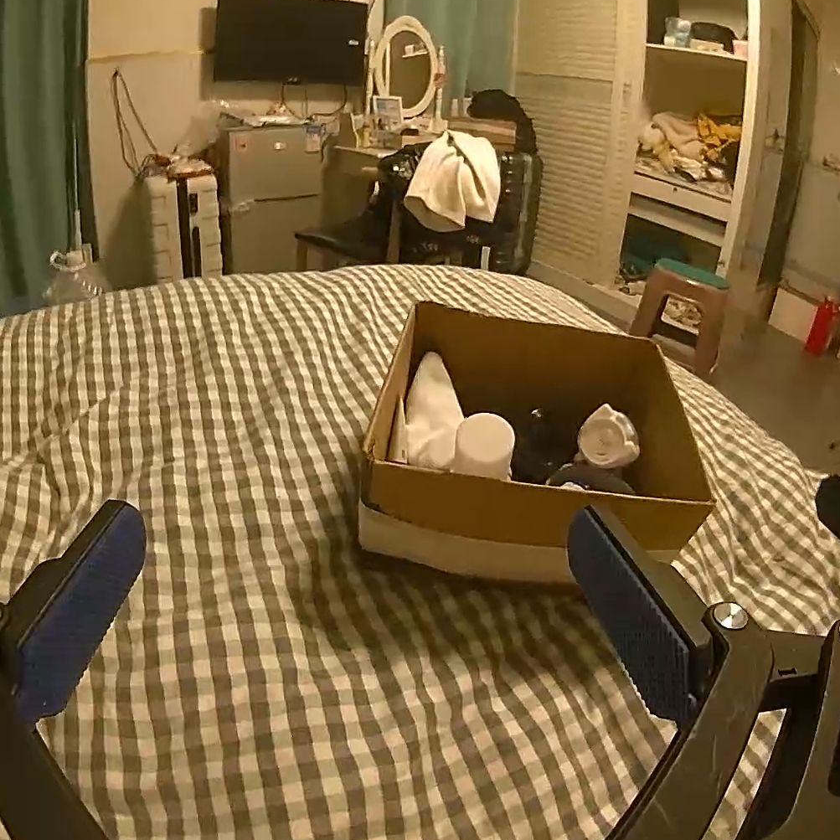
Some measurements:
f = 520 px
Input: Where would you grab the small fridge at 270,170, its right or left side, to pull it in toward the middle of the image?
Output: right
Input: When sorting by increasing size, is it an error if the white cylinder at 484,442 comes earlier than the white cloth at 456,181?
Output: no
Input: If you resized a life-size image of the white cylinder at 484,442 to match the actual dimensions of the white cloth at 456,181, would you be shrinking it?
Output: no
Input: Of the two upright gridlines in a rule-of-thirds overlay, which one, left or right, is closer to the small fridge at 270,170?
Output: left
